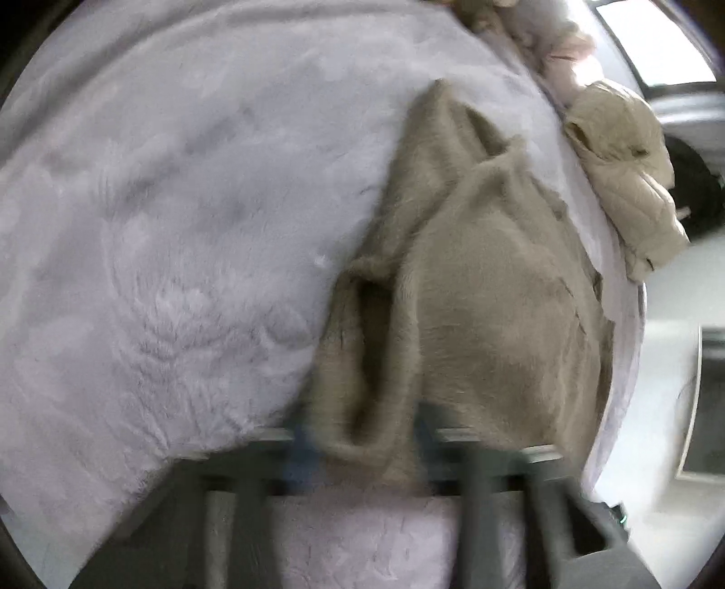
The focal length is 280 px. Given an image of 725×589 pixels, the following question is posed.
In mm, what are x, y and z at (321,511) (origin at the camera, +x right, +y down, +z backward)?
(-20, 94, -103)

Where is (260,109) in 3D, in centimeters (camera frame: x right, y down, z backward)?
(-5.0, -9.6, -10.3)

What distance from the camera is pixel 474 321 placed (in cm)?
13.5

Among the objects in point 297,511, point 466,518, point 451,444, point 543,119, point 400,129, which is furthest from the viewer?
point 543,119

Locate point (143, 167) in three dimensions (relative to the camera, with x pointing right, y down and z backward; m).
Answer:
(-0.092, -0.059, -0.078)

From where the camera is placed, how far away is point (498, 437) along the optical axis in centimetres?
14.9

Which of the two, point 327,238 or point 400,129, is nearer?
point 327,238

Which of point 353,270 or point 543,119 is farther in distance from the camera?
point 543,119

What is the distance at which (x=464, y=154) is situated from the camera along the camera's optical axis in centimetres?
14.5

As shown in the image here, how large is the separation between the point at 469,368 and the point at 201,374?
0.126 metres

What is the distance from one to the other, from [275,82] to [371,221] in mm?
95

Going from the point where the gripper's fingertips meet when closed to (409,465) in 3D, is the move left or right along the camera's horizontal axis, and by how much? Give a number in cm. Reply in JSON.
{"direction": "right", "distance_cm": 2.3}

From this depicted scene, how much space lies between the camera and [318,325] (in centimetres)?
11.4

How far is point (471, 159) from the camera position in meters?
0.147

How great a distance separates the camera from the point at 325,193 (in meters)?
0.120

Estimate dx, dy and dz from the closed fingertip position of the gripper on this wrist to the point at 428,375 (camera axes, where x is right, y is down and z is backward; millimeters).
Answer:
(32, -2, -1)

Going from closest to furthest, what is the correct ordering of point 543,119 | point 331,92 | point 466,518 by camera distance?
1. point 466,518
2. point 331,92
3. point 543,119

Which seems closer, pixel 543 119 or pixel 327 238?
pixel 327 238

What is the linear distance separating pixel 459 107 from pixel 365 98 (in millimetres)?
72

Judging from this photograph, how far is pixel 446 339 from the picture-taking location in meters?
0.132

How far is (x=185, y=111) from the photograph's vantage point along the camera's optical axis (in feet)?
0.280

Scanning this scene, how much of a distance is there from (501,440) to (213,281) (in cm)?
18.2

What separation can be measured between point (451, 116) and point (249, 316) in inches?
6.76

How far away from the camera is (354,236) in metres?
0.126

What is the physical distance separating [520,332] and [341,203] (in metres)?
0.127

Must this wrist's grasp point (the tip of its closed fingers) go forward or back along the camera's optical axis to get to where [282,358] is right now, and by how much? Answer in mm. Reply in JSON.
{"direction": "back", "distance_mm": 26}

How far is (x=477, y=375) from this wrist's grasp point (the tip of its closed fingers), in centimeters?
6.3
